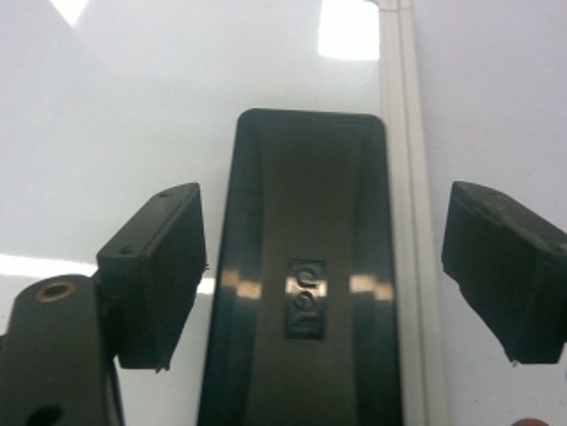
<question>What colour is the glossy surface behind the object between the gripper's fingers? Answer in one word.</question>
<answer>White</answer>
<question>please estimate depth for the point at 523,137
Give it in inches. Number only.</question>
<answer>7.0</answer>
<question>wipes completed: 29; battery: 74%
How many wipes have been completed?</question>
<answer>29 wipes have been completed.</answer>
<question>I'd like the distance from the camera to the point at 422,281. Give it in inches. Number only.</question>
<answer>5.3</answer>
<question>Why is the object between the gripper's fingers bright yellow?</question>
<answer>It isn't yellow; the object between the fingers is black.</answer>
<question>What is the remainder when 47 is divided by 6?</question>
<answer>The remainder is 5.</answer>
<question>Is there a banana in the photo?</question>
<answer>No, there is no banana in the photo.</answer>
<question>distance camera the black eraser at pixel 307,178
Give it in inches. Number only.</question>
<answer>4.8</answer>
